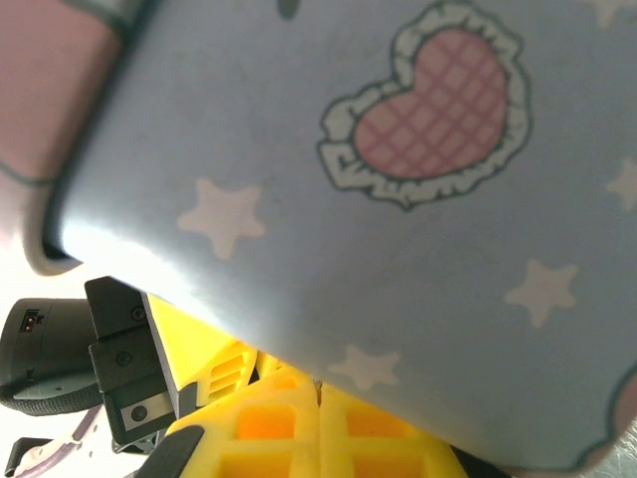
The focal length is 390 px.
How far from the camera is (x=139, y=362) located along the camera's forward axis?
226mm

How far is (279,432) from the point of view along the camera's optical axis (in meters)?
0.07

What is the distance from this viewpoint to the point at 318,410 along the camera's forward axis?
0.07 meters

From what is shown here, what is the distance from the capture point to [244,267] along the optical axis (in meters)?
0.06

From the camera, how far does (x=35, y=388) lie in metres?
0.23

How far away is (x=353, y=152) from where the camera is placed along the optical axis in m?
0.05

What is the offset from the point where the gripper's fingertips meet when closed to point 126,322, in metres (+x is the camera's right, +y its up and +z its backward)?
(-0.117, -0.016, -0.137)

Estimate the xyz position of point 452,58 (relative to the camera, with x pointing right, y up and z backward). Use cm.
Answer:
(1.7, 2.3, -5.0)

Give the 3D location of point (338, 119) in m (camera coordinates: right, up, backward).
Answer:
(0.002, 0.016, -0.053)

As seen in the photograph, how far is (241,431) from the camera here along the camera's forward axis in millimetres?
68

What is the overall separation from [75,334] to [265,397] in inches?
8.58

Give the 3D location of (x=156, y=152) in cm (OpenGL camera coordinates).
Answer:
(-2.4, 1.2, -5.6)

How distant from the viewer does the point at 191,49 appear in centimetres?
5.4

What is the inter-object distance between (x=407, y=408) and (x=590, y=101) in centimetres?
5.0

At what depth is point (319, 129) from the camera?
53mm

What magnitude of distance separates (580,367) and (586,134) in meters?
0.03

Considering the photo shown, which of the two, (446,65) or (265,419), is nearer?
(446,65)

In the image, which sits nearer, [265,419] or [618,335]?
[618,335]

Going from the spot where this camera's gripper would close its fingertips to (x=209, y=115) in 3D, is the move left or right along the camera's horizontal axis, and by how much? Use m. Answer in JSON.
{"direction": "left", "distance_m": 0.016}

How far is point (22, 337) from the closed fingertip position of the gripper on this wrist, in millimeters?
223

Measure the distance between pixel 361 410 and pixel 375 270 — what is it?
0.103ft

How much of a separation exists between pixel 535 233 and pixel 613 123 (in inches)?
0.65

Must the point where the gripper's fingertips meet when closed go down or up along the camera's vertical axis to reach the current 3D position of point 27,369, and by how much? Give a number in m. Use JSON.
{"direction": "down", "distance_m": 0.042}

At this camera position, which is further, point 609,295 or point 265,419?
point 265,419
